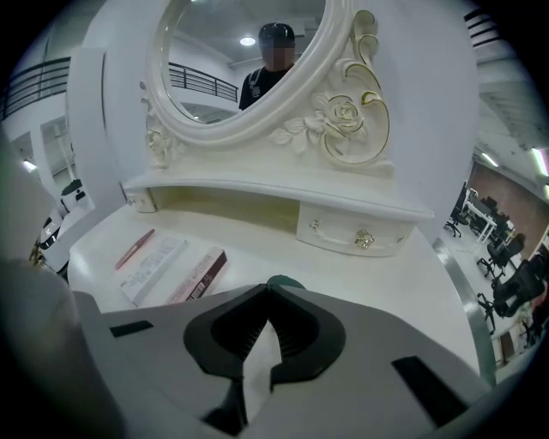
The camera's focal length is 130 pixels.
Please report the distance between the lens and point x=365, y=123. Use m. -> Somewhere near 0.157 m.
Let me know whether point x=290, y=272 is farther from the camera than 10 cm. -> Yes.
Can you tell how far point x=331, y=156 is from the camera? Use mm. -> 209 mm, roughly.
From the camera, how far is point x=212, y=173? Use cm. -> Roughly 21.6 cm.
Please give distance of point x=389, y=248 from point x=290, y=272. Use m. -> It comes to 0.148 m.
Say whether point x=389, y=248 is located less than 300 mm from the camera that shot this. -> Yes.
